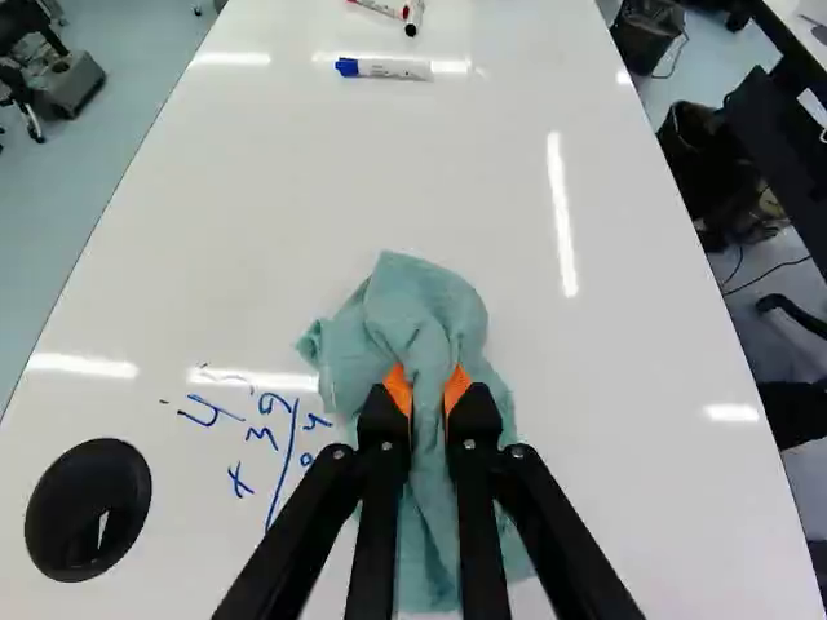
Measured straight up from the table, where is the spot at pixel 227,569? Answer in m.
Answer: 0.000
